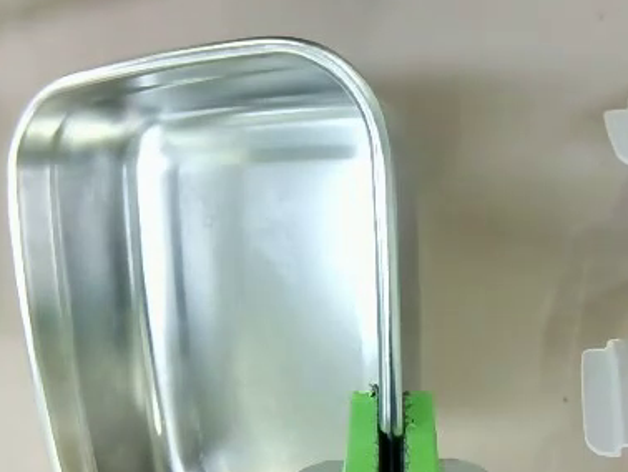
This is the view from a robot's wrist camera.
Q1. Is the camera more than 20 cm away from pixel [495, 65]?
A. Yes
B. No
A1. A

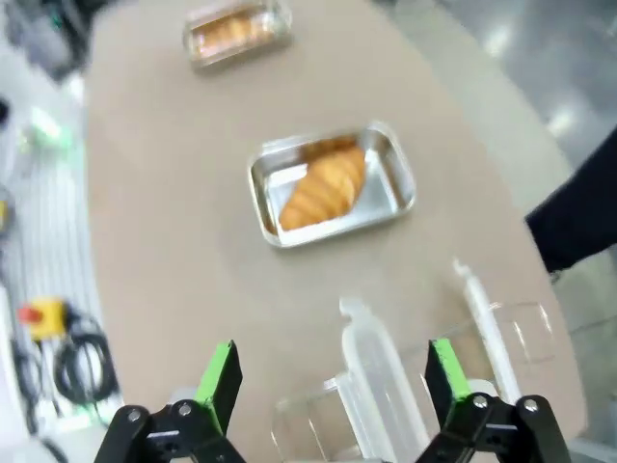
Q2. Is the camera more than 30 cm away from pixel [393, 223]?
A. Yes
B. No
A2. A

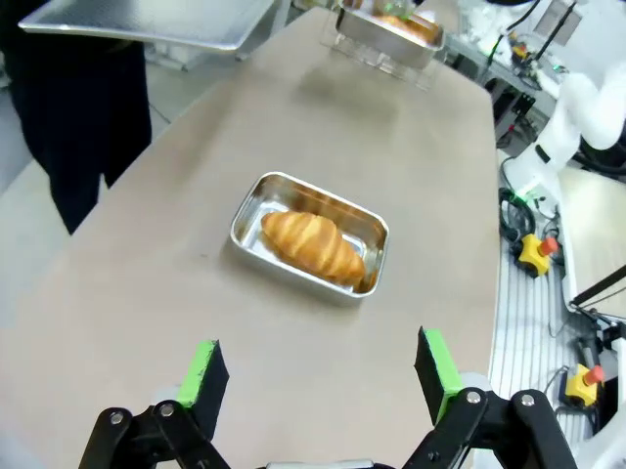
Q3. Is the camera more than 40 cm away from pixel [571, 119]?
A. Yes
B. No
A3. A

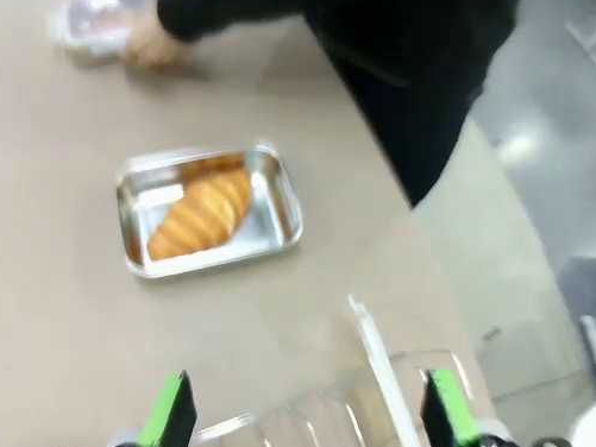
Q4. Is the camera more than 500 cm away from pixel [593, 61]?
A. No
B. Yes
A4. A

